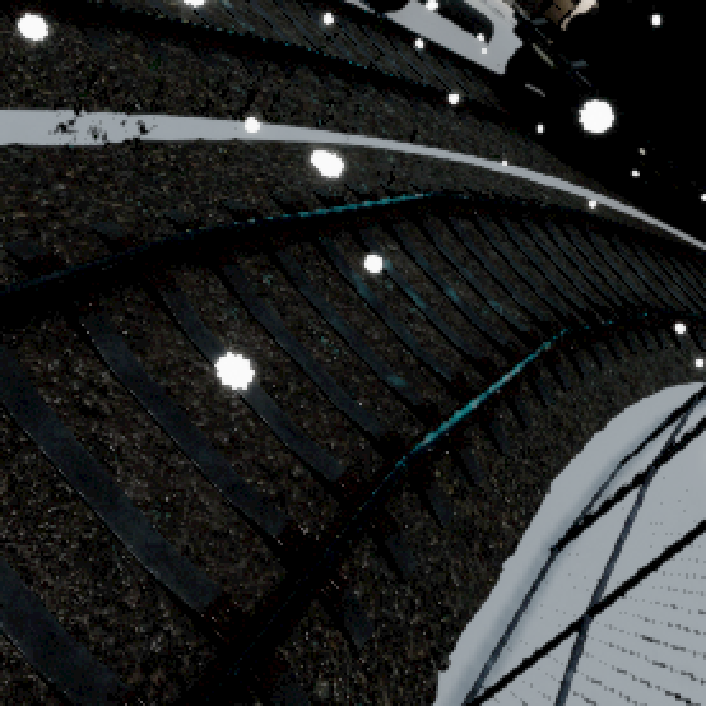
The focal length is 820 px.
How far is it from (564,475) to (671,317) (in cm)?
563

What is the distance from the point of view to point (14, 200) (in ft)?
17.0

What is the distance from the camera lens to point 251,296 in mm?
5943

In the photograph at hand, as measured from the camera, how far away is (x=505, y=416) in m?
7.15

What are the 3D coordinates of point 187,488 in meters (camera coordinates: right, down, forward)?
(-0.85, 0.66, 4.51)

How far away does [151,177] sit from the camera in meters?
6.31

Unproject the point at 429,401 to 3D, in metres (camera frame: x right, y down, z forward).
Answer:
(0.59, 0.32, 6.30)

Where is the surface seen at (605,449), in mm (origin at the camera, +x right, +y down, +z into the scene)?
(2495, 888, 8157)

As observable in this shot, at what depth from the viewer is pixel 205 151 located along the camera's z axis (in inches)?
283

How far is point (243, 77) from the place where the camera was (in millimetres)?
8677

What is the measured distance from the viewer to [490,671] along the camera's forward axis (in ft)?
17.0

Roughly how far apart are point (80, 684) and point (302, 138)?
6.44 meters

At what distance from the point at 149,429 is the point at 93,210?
5.81 ft

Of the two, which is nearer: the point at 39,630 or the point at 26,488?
the point at 39,630

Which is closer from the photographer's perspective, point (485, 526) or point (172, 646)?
point (172, 646)

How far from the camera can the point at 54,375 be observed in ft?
14.6

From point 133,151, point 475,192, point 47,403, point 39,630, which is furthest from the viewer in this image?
point 475,192

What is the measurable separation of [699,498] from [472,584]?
14.2 feet

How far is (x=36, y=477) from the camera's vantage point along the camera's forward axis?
401 cm

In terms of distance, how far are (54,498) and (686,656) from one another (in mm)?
4962

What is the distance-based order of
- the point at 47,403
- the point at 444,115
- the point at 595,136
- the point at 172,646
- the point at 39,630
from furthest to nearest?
the point at 595,136 → the point at 444,115 → the point at 47,403 → the point at 172,646 → the point at 39,630

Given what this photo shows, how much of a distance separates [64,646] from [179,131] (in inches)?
191

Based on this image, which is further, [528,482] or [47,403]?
[528,482]
